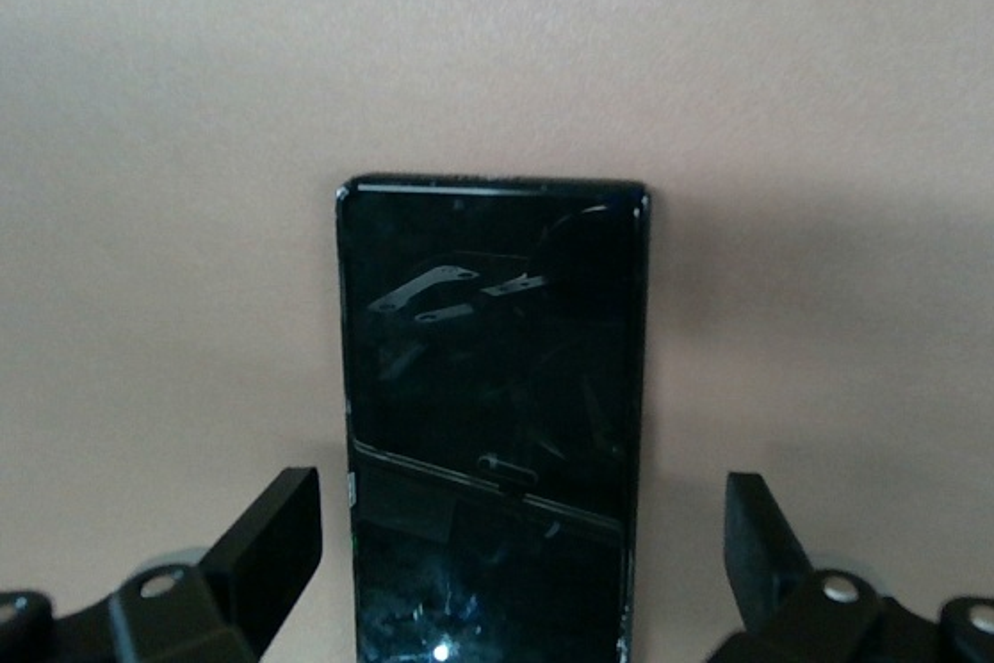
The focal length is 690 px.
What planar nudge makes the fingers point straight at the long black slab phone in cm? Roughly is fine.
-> 1 cm to the left, then 2 cm up.
